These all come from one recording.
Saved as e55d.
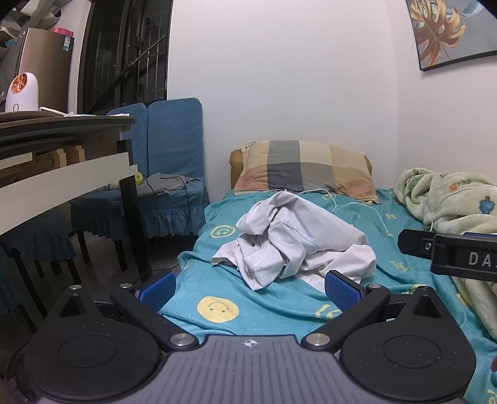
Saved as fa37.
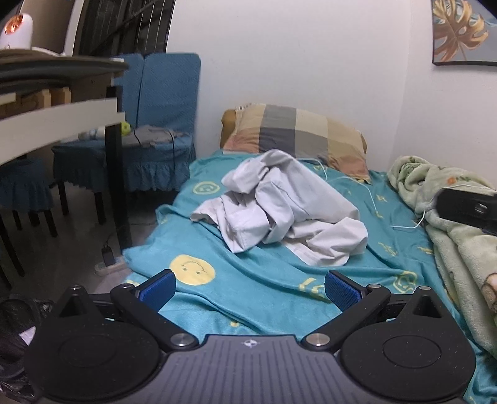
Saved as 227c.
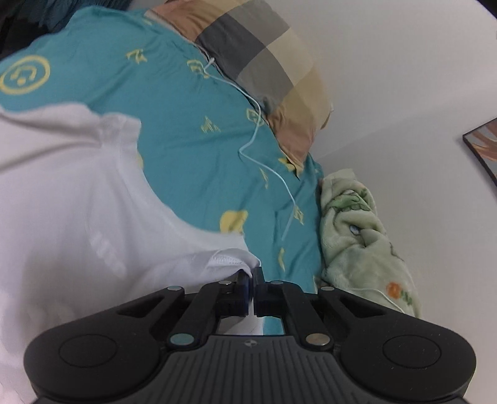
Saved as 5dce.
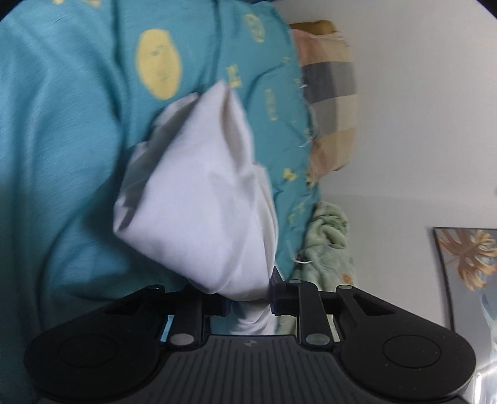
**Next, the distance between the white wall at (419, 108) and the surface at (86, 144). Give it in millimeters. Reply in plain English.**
It comes to 1488 mm.

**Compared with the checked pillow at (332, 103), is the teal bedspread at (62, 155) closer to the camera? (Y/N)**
Y

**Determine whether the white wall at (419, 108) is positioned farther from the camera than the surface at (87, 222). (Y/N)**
Y

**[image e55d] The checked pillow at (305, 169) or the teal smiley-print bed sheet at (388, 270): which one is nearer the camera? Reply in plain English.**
The teal smiley-print bed sheet, it seems.

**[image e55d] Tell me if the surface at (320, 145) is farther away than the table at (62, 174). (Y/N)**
Y

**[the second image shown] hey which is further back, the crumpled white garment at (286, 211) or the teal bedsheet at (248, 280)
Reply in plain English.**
My answer is the crumpled white garment.

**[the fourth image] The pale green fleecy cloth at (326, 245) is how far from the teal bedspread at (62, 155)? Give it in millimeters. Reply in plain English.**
It's about 861 mm.

